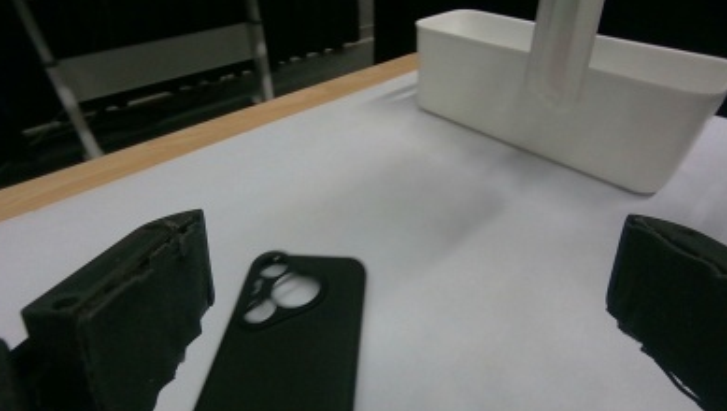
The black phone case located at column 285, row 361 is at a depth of 0.212 m.
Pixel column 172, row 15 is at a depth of 1.652 m.
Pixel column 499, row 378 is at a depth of 0.212 m.
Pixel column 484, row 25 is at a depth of 0.467 m.
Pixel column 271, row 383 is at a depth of 0.202 m.
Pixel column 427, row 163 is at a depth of 0.386 m.
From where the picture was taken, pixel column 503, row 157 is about 0.392 m away.
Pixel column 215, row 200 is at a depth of 0.343 m.
